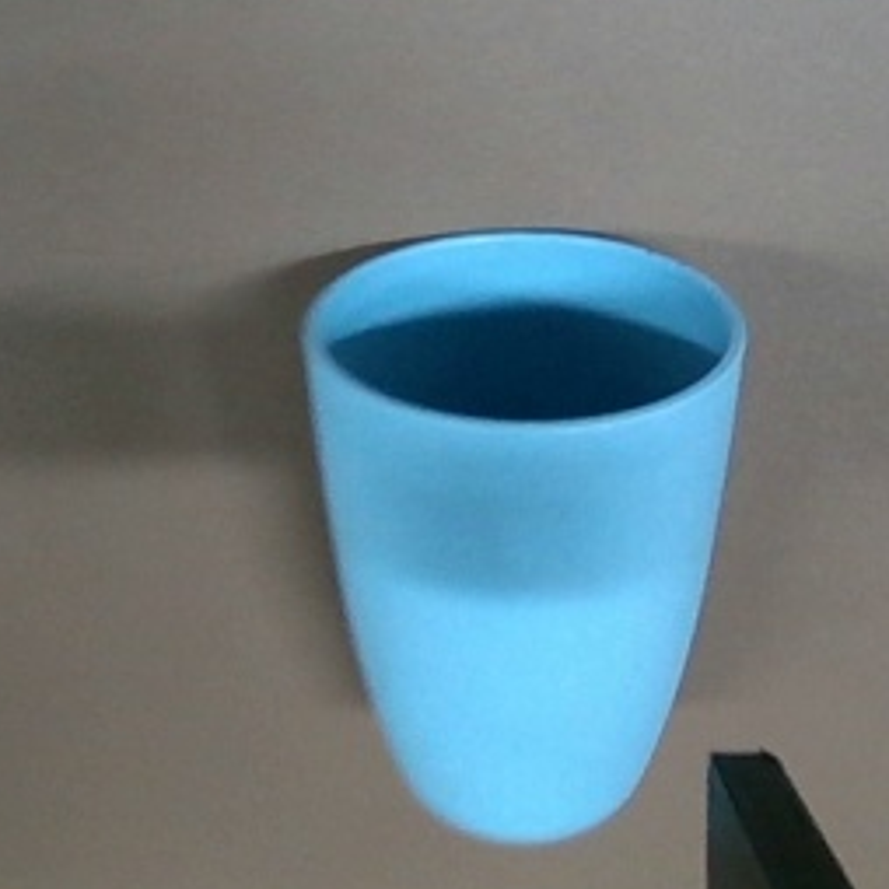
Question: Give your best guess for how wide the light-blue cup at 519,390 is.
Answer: ~7.0 centimeters

